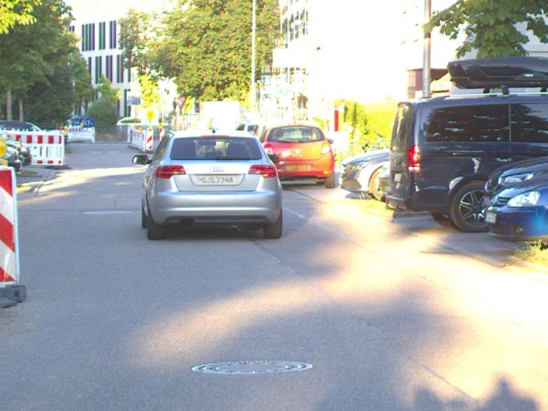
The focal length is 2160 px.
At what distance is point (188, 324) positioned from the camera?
16901 mm

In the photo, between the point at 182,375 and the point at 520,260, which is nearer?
the point at 182,375

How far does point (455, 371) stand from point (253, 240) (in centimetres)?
1319

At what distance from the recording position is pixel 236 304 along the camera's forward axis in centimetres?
1852

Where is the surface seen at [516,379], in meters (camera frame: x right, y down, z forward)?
(1.49, 1.07, 13.26)

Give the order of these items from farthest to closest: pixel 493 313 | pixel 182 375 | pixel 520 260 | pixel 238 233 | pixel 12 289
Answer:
pixel 238 233 > pixel 520 260 > pixel 12 289 > pixel 493 313 > pixel 182 375

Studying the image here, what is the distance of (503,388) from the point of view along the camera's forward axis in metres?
12.9

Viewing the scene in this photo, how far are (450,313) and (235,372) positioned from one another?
14.8ft

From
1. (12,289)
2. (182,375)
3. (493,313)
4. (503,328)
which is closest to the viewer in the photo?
(182,375)

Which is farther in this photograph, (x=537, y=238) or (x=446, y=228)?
(x=446, y=228)

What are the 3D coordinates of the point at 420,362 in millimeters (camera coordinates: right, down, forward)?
(978, 1044, 14375)

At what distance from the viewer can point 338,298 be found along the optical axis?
1907 cm

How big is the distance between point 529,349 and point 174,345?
2.52 meters

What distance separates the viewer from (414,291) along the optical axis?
19951 millimetres

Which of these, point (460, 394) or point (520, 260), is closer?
point (460, 394)

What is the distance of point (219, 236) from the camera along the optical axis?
2774 cm

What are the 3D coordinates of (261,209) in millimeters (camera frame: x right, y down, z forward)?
(-158, 44, 26875)

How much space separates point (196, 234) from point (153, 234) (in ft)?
1.93

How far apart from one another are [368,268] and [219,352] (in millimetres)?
8027

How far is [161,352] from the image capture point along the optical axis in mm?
14914

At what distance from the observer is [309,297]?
19057mm

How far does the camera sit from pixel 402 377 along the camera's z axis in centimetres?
1335

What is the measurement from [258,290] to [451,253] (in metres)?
5.84
